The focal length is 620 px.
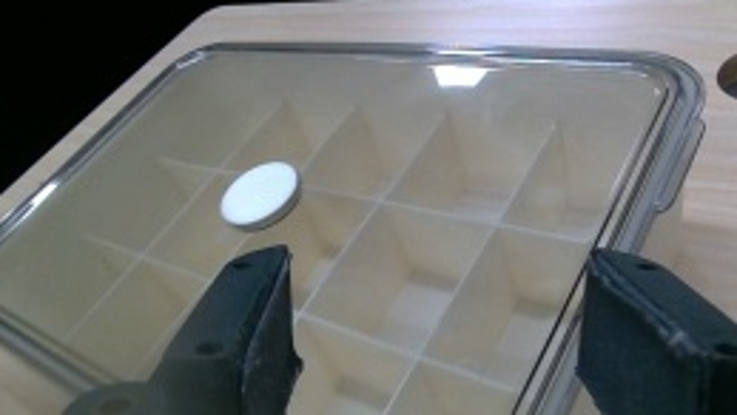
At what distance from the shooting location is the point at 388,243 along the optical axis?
0.281 metres

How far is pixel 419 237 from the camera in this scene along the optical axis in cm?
27.7

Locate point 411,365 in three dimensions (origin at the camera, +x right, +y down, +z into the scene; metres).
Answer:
(0.015, 0.055, 0.214)

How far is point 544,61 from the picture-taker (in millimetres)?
257

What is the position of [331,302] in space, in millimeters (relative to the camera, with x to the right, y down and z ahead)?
(-15, 40, 256)

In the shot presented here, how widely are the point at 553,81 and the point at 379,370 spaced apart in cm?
13.8

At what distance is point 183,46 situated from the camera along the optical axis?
64.6cm

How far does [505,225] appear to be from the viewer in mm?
237

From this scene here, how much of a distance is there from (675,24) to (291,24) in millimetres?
331

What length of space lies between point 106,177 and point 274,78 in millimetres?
110

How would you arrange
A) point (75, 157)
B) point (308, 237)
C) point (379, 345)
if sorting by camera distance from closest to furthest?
point (379, 345)
point (308, 237)
point (75, 157)

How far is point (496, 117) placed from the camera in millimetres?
288

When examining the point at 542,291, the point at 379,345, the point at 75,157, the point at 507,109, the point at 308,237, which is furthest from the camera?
the point at 75,157

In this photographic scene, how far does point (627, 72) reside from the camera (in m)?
0.235

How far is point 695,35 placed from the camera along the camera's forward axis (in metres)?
0.355

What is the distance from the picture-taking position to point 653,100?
0.233 metres

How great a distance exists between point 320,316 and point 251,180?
0.211ft

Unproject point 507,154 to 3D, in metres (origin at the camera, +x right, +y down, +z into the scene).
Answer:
(0.067, -0.025, 0.297)

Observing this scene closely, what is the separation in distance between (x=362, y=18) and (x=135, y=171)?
25.2 cm

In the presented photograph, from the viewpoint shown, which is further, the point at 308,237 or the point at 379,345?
the point at 308,237

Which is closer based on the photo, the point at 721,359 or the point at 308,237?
the point at 721,359

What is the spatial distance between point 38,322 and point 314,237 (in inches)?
5.80

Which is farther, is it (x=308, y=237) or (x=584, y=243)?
(x=308, y=237)
